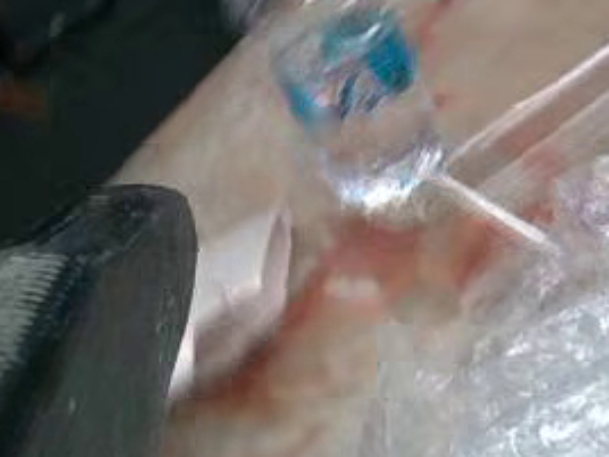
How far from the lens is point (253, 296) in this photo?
0.324m

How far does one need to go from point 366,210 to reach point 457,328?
83 millimetres

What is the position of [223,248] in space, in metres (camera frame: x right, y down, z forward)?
(-0.031, 0.007, 0.366)

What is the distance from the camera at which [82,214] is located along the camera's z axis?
0.088 m

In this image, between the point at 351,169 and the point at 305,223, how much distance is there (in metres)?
0.036

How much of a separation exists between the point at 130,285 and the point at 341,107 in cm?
26.0

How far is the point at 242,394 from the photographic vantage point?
31.5 centimetres

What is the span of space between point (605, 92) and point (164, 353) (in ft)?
0.985

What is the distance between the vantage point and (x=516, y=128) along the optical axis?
36.4 centimetres

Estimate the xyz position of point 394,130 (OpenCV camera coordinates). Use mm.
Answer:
(34, -37, 346)

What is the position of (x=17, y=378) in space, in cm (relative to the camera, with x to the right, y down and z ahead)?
(-1.9, 1.0, 6.5)

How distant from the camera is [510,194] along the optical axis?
332 millimetres

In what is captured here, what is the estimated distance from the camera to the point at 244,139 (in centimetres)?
47.0

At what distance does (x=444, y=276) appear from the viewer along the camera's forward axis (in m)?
0.315

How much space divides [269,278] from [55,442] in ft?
0.869

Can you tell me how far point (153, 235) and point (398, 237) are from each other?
0.258m

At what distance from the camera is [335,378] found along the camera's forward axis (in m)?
0.301

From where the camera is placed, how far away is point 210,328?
0.316 m
